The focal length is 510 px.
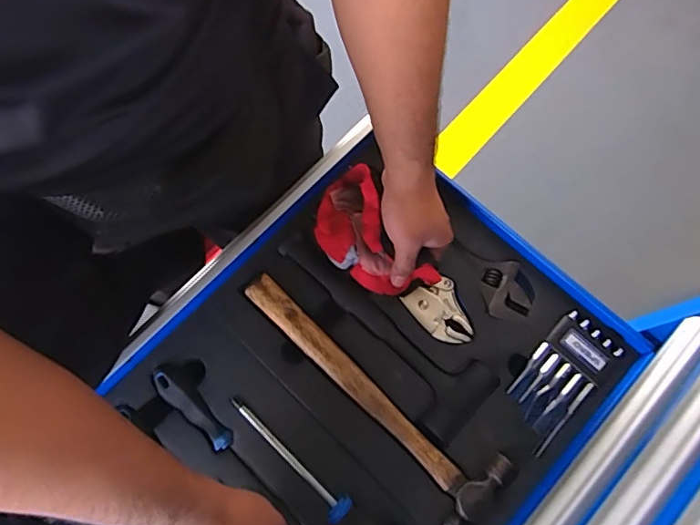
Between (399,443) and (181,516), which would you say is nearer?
(181,516)

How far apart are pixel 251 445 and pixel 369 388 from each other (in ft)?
0.439

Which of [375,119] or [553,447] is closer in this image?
[375,119]

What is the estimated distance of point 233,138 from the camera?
16.88 inches

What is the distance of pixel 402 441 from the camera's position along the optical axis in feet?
1.736

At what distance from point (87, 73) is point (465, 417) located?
0.452 m

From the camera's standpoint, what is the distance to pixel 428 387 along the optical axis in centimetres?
54.1

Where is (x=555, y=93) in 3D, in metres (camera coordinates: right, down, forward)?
(0.706, -0.580, 1.767)

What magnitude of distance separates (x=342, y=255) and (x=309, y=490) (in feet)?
0.782

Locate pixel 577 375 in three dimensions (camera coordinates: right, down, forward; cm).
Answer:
(24.3, 12.2, 55.0)

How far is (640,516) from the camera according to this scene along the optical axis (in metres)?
0.338

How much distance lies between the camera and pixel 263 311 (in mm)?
562

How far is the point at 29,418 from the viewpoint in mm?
300

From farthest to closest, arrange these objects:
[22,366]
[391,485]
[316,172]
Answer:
[316,172], [391,485], [22,366]

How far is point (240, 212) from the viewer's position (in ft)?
1.944

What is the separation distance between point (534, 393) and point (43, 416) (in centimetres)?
45.4

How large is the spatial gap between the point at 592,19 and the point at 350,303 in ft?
5.093

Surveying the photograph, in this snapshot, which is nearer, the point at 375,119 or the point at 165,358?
the point at 375,119

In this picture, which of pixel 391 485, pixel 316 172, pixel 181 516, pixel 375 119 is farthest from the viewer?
pixel 316 172

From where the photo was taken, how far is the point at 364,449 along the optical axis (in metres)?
0.530

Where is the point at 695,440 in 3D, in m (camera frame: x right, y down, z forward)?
(0.233, 0.120, 0.345)

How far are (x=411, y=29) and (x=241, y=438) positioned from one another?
412 mm

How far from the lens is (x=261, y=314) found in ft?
1.852
